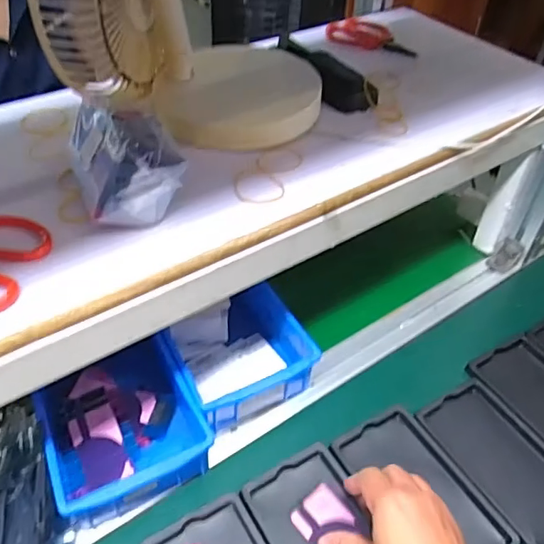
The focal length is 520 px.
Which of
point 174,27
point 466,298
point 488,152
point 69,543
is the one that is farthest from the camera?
point 466,298

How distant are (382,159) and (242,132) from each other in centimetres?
13.0

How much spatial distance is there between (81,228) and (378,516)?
1.008ft

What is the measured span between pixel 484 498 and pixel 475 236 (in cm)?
36.8

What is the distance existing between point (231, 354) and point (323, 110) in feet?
0.904

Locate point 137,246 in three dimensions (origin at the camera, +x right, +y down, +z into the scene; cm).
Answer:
(-10.1, -1.9, 38.9)

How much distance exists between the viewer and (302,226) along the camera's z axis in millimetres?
428

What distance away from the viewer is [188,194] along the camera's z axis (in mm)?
419

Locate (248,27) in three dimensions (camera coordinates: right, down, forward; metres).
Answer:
(-0.049, -0.520, 1.103)

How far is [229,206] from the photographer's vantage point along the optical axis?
1.377 ft

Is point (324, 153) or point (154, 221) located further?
point (324, 153)

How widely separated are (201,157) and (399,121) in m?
0.208

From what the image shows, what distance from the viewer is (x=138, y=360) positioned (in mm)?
550

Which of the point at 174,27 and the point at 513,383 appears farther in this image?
the point at 513,383

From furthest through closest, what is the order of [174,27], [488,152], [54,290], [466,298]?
[466,298] → [488,152] → [174,27] → [54,290]

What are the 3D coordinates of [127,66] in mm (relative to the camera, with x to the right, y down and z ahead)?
(-133, -188, 475)

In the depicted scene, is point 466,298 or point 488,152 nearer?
point 488,152

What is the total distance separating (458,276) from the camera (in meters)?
0.705

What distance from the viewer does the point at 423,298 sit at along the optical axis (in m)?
0.675

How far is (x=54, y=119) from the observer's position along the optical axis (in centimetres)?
49.3

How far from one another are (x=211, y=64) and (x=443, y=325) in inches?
16.57

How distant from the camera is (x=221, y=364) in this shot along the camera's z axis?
56.6cm

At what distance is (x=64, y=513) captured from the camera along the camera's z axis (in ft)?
1.329
